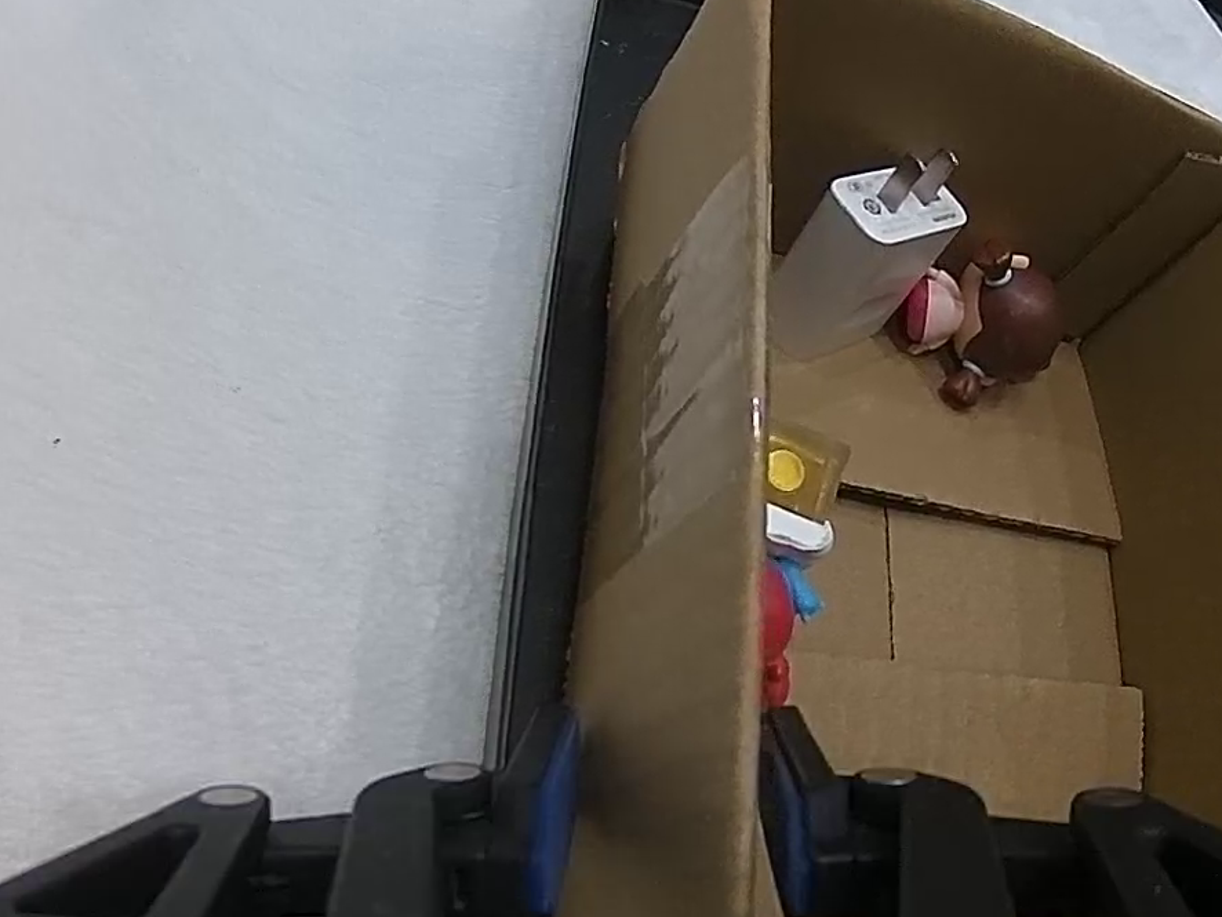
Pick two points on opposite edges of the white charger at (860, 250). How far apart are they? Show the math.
True size: about 6.4 cm
Endpoints: (785, 350), (935, 154)
Size in pixels = sqrt((935 - 785)^2 + (350 - 154)^2) = 247 px
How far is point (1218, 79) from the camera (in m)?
0.451
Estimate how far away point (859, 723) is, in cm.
22.4
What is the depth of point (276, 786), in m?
0.190
